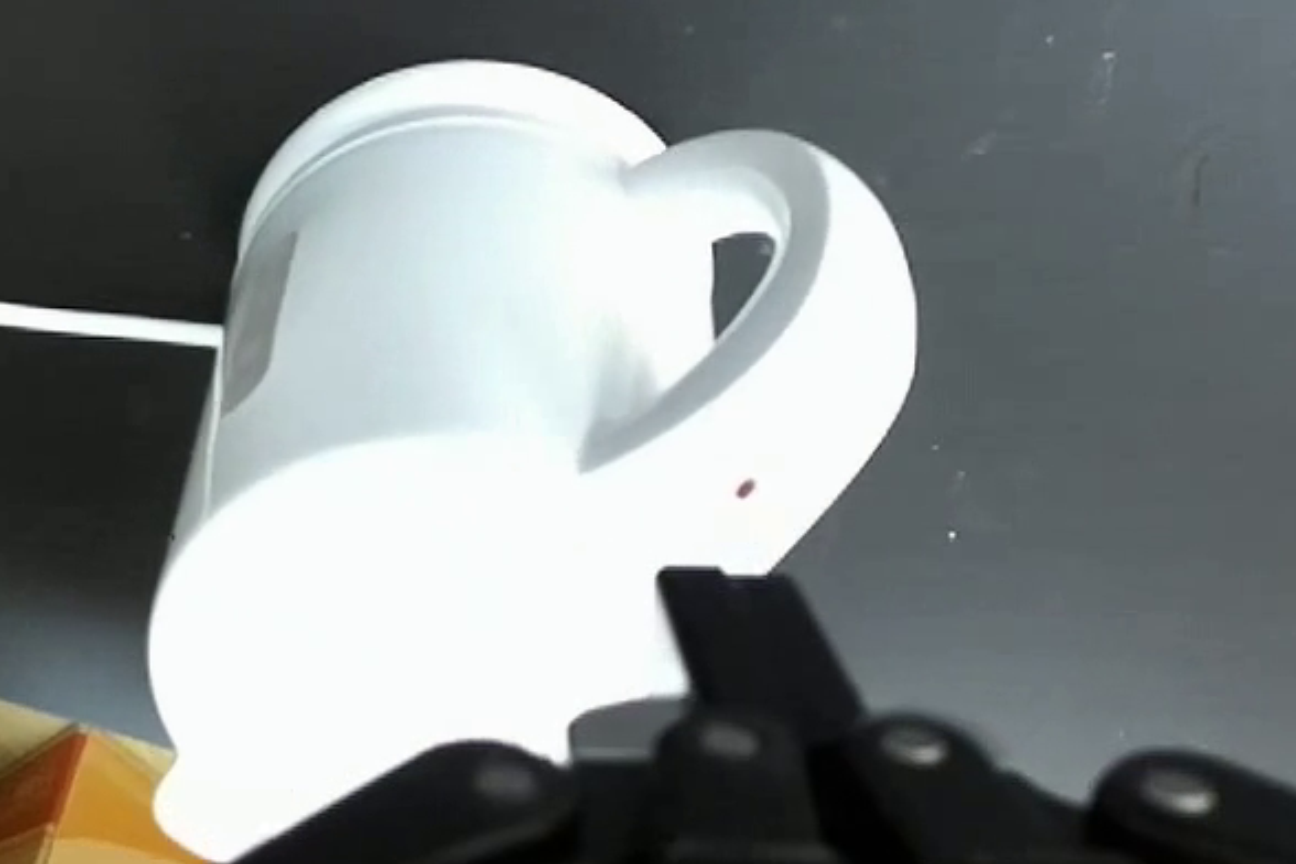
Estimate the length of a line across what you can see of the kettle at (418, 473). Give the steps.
Real size ≈ 12.5 cm
Endpoints: (202, 424), (780, 556)
Size in pixels = √((780 - 202)² + (556 - 424)²) = 593 px
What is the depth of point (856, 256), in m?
0.317
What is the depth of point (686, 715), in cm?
13.3
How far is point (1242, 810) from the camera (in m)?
0.118
